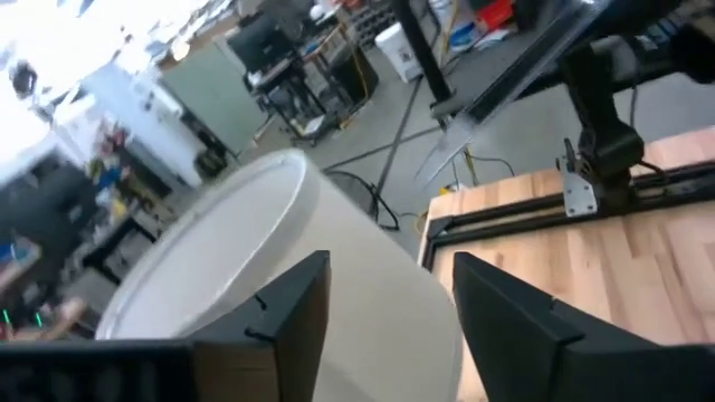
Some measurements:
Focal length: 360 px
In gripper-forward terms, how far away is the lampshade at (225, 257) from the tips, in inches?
About 8.6 inches along the axis.
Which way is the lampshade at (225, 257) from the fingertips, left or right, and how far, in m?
My estimate is 0.144 meters to the left.
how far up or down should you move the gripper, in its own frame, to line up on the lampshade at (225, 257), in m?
Shift 0.115 meters down.
